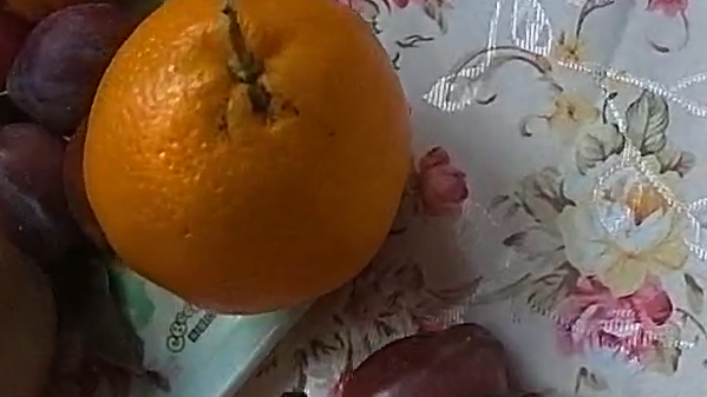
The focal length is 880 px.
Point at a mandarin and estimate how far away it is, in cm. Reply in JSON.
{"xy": [250, 120], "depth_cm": 14.3}
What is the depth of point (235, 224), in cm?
14.8
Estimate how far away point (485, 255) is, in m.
0.192
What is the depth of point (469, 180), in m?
0.199
